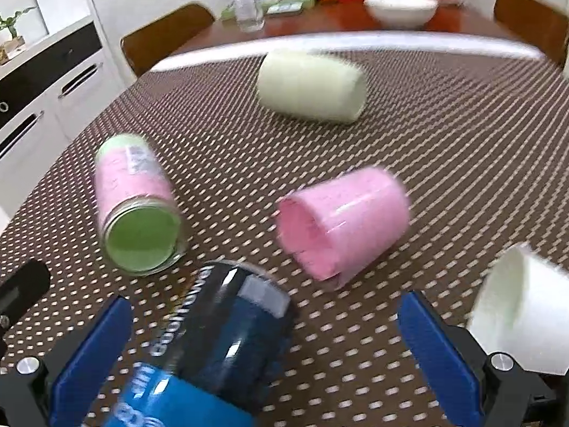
**Question:** The white bowl at [398, 7] won't move. To reach it, does the cream cup at [310, 85] go up or down in the image?
**Answer:** up

**Question:** Judging by the image, which way, down or up, should the spray bottle at [245, 1] go to reach the cream cup at [310, 85]?
**Answer:** down

**Question:** Would you say the plain pink cup at [345, 219] is narrower than 2.7 centimetres? Reply YES or NO.
**Answer:** NO

**Question:** quick one: in the image, would the cream cup at [310, 85] go down or up to get to the dark can at [210, 364]?
**Answer:** down

**Question:** In this wrist-camera shot, is the spray bottle at [245, 1] to the right or the left of the white bowl at [398, 7]?
**Answer:** left

**Question:** Which vertical direction in the image is the white bowl at [398, 7] from the plain pink cup at [345, 219]? Answer up or down.
**Answer:** up

**Question:** To put the plain pink cup at [345, 219] where the dark can at [210, 364] is, should it go right or left in the photo?
**Answer:** left

